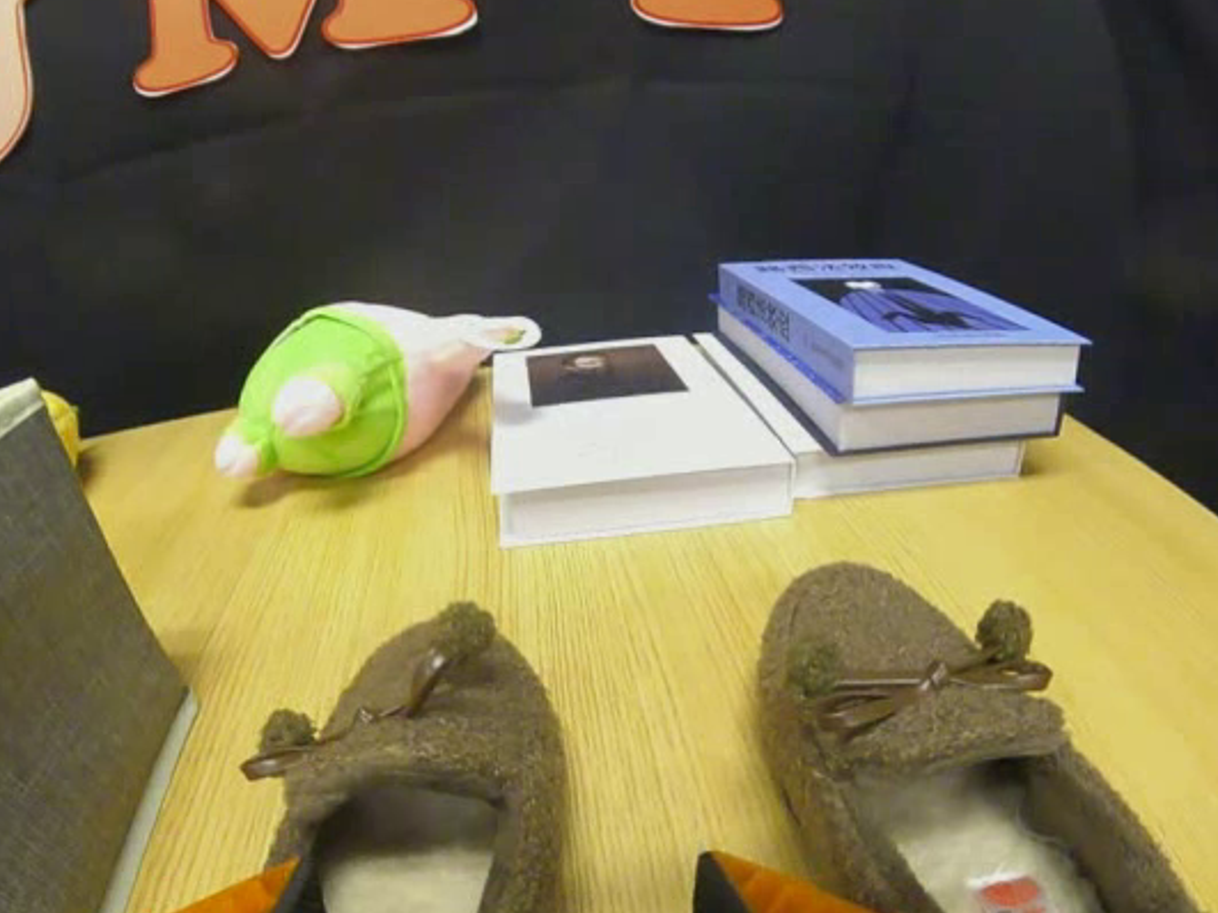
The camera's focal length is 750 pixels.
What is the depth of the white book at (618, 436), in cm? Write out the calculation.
Actual size ≈ 15.8 cm
Opposite edges: (492, 450), (759, 422)
Size in pixels = √((759 − 492)² + (450 − 422)²) = 268 px
Depth = focal length × actual size / size in pixels = 750 × 15.8 / 268 = 44.2 cm
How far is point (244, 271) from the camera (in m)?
0.685
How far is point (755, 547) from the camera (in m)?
0.366
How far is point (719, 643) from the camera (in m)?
0.304
